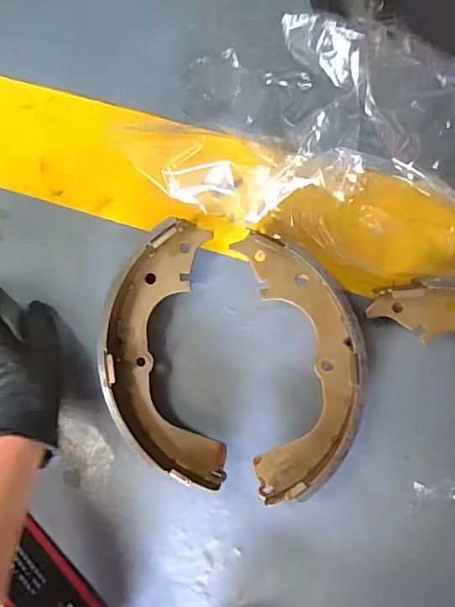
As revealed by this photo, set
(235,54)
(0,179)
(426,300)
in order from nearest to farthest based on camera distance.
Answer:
(426,300)
(235,54)
(0,179)

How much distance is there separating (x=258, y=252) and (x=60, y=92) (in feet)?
0.839

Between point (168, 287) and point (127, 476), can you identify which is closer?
point (168, 287)

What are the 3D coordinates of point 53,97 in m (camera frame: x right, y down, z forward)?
(-0.172, -0.202, 0.477)

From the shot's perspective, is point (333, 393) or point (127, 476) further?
point (127, 476)

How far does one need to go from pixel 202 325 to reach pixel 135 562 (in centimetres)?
25.6

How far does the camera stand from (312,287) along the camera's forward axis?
0.418 metres

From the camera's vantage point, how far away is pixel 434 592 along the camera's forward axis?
44.2 centimetres

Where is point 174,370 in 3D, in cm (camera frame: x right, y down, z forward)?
(-5.2, 6.5, 47.0)

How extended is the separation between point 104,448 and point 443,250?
376mm

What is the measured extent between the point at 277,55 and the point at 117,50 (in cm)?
15.5

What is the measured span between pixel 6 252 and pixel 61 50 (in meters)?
0.208

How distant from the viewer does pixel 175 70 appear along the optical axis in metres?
0.454

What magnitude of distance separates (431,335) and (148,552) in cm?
35.0

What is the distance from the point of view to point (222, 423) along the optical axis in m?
0.459

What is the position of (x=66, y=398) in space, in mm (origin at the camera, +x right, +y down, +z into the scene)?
(-162, 96, 488)

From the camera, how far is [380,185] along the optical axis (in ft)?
1.387

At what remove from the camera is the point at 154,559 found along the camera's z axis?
0.492m

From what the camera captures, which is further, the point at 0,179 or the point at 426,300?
the point at 0,179

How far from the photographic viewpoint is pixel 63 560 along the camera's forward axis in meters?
0.489

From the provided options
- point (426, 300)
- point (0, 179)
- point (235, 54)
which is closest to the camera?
point (426, 300)

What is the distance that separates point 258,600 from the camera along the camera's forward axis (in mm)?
478

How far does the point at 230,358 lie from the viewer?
1.491 feet
